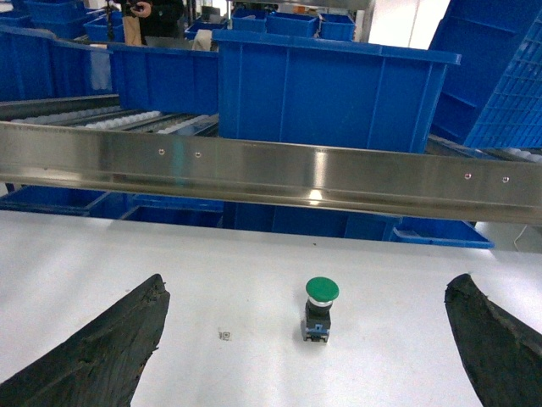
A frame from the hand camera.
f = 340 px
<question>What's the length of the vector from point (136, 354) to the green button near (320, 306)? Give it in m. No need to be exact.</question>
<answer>0.32 m.</answer>
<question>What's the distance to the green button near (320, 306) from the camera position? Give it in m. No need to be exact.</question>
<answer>0.39 m.</answer>
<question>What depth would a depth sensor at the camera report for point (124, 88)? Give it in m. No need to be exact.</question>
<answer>0.95 m.</answer>
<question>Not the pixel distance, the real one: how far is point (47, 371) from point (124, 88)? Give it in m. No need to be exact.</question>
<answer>1.04 m.</answer>
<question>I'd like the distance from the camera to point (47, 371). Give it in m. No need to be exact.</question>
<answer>0.06 m.</answer>
